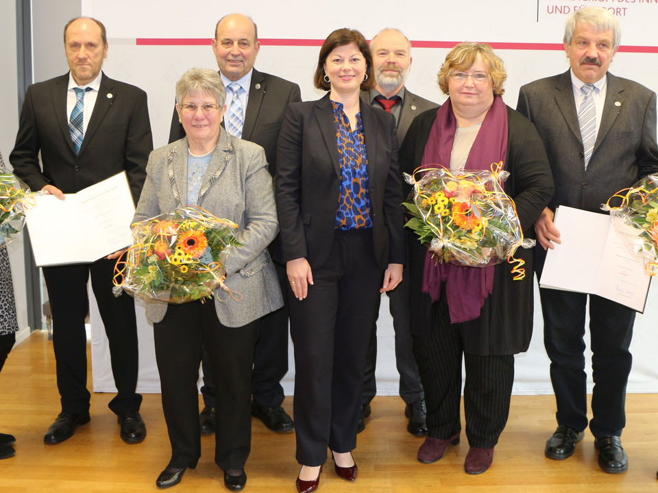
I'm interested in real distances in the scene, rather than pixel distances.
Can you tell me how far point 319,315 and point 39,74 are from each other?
370 cm

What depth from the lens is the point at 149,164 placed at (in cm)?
294

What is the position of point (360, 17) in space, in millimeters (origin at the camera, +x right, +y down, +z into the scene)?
(192, -1411, 4224)

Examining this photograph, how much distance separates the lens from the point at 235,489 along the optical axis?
118 inches

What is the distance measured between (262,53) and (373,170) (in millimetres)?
1755

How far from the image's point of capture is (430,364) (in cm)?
319

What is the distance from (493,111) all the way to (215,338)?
5.03ft

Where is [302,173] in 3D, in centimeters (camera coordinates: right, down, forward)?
(-11, -30, 283)

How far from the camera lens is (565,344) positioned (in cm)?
329

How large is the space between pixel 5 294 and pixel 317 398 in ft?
5.33

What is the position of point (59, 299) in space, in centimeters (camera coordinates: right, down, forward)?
(-138, 27, 353)

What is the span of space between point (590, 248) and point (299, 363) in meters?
1.38

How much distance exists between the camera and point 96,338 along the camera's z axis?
4368 mm

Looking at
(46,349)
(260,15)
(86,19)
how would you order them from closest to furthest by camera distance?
1. (86,19)
2. (260,15)
3. (46,349)

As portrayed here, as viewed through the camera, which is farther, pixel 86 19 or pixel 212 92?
pixel 86 19

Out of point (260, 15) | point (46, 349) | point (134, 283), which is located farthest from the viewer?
point (46, 349)

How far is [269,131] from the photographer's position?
3.38 meters

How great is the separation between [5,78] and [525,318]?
13.6 ft

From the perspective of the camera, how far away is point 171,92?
4231 millimetres

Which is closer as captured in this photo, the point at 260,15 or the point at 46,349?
the point at 260,15

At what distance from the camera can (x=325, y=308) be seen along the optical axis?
2.88m

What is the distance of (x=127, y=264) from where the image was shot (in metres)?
2.70

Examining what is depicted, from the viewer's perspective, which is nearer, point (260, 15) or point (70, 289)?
point (70, 289)
